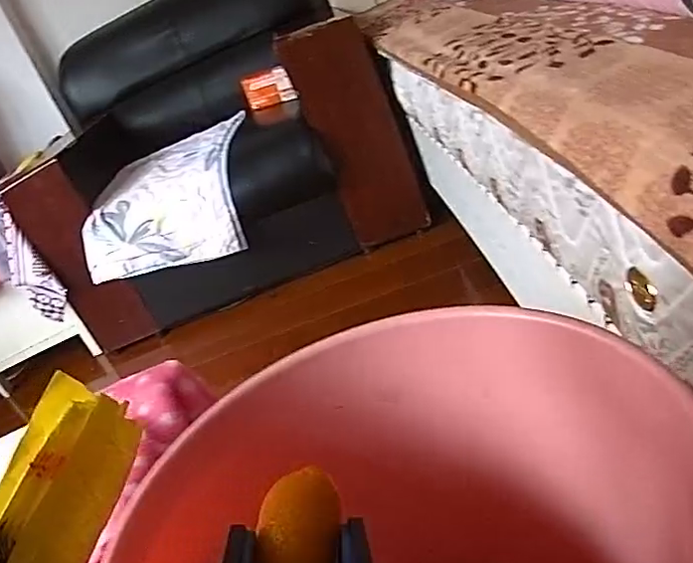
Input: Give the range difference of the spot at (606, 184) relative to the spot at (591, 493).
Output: 16.7 cm
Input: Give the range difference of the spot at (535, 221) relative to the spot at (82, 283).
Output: -75.3 cm
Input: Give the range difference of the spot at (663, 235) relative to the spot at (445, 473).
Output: 5.1 cm
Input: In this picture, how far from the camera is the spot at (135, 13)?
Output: 171.3 cm
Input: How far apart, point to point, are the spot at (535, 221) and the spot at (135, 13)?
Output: 155.6 cm
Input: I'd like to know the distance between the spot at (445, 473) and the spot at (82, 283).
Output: 132.8 cm
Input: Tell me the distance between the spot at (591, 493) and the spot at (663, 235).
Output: 18.3 cm
